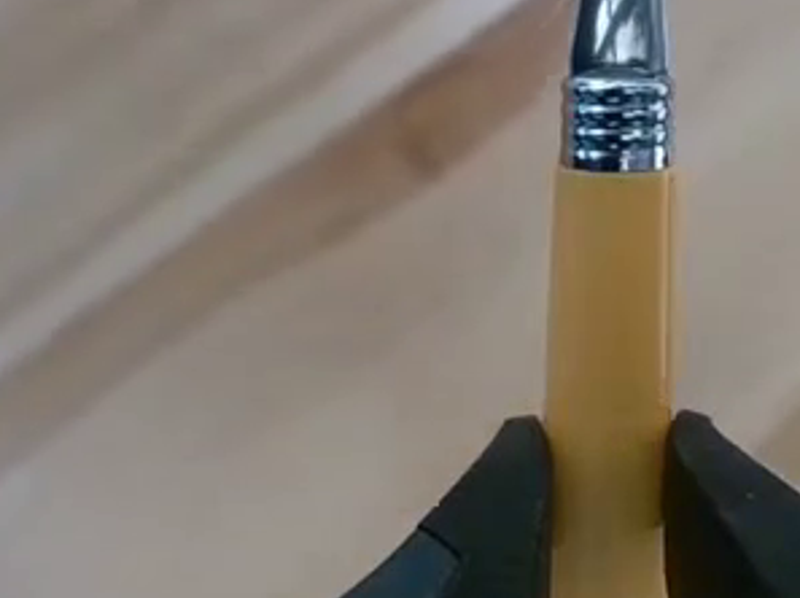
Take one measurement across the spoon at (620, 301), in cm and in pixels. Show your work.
Physical size ≈ 1.3 cm
Edges: (547, 300), (668, 303)
Apparent size = sqrt((668 - 547)^2 + (303 - 300)^2) = 121 px
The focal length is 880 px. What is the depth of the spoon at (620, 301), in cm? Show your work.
Depth = focal length * physical size / apparent size = 880 * 1.3 / 121 = 9.5 cm
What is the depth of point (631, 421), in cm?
9.7
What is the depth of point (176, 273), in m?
0.143
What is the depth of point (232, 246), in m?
0.144
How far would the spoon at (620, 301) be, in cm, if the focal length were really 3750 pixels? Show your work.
Depth = focal length * physical size / apparent size = 3750 * 1.3 / 121 = 40.3 cm
